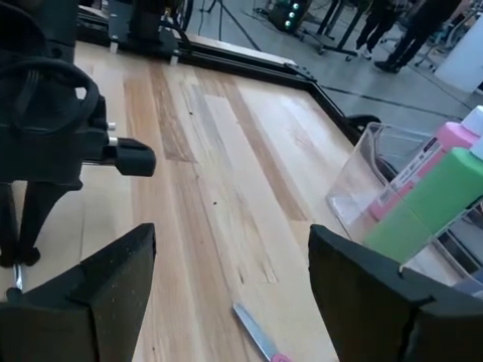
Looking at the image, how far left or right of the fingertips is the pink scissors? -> 0.042 m right
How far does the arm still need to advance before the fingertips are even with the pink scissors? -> 0.096 m
